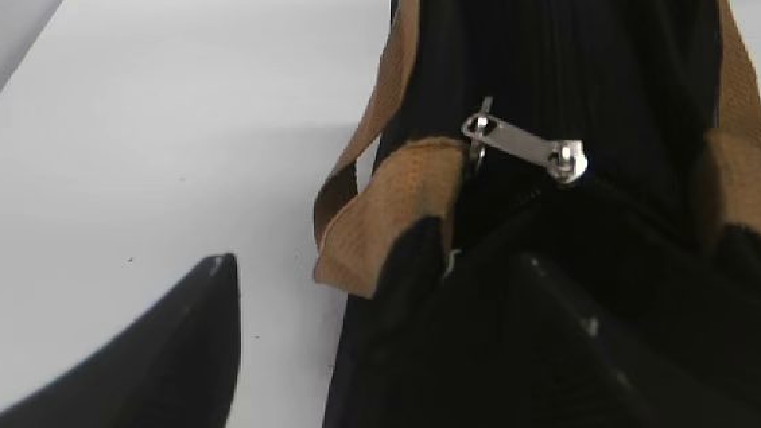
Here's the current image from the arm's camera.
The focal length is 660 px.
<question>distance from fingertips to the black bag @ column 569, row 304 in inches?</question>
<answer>The black bag @ column 569, row 304 sits 1.5 in from the gripper's fingertips.</answer>
